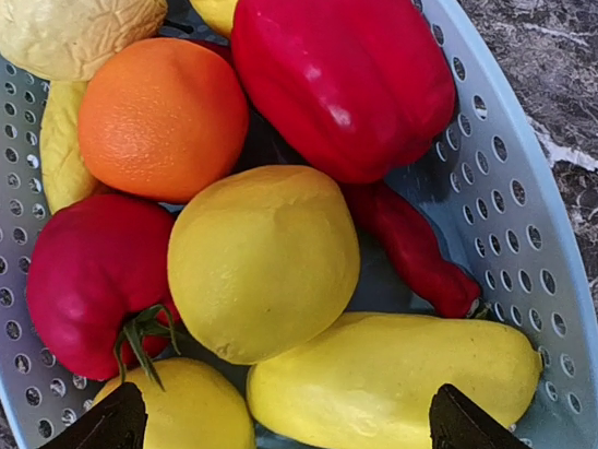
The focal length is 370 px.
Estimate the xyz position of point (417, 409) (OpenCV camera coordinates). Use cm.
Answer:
(3.9, 6.0, 10.9)

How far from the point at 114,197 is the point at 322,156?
0.280 ft

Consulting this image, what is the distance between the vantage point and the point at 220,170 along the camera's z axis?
0.476ft

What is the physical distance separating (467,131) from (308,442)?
0.423 ft

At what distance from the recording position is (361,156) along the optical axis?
0.385ft

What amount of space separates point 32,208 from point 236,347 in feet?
0.437

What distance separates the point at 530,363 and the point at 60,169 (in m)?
0.213

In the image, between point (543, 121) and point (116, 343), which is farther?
point (543, 121)

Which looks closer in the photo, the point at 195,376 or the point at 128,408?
the point at 128,408

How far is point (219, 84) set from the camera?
13.3 centimetres

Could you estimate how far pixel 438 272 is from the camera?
14.9 centimetres

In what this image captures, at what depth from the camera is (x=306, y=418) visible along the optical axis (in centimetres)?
12.1

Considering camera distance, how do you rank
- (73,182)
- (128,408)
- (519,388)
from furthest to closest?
(73,182) > (519,388) > (128,408)

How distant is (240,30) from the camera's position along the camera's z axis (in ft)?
0.395

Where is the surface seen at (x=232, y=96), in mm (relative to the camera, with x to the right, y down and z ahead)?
(-26, -50, 138)

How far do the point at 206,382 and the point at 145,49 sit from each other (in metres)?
0.134

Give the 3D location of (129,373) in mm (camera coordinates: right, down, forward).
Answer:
(-68, 60, 133)

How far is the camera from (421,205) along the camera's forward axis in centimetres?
17.1

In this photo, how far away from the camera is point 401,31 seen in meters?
0.108

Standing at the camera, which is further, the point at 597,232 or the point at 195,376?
the point at 597,232

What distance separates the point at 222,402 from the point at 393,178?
0.408 ft

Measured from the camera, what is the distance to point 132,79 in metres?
0.123

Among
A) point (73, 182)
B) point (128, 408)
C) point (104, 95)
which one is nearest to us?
point (128, 408)
